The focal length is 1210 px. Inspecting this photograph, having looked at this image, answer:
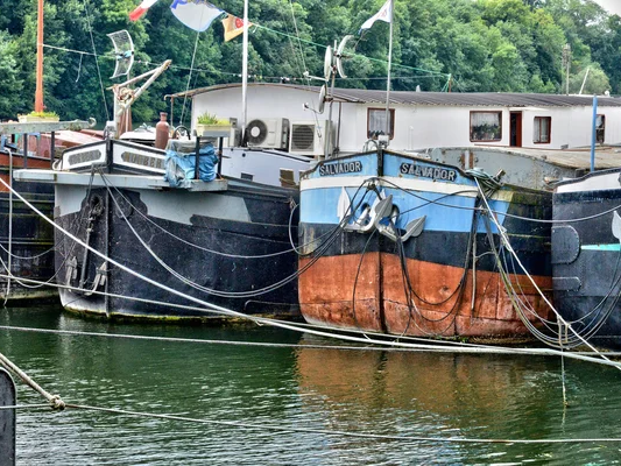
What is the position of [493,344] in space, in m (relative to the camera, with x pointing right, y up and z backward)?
(2.75, -1.67, -18.14)

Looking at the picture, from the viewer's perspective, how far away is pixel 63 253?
21523mm

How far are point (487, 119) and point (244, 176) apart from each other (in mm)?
5636

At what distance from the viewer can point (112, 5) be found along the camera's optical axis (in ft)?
171

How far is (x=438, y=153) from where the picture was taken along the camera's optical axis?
70.8 feet

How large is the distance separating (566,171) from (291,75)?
126 ft

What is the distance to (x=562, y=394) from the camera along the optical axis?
600 inches

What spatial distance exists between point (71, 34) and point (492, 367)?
39.1 m

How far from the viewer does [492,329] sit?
18.2 m

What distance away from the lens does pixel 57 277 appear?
21822 millimetres

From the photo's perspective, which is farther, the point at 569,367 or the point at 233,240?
the point at 233,240

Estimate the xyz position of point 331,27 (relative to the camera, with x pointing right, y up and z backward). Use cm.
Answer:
(110, 1077, -6324)

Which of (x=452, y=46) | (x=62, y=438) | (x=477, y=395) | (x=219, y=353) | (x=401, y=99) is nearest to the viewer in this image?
(x=62, y=438)

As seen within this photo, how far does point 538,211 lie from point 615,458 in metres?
6.50

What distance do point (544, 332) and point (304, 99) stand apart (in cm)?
766

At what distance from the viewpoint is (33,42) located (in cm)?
5017

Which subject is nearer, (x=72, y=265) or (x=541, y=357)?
(x=541, y=357)

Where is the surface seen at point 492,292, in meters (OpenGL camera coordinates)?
(2.74, -0.90, -18.16)

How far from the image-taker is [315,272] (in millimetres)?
19797

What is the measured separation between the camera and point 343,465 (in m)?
11.9

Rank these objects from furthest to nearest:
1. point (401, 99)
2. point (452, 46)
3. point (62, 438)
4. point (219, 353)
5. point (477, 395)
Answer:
point (452, 46)
point (401, 99)
point (219, 353)
point (477, 395)
point (62, 438)

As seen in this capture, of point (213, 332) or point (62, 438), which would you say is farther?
point (213, 332)

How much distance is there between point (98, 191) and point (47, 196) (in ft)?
10.1
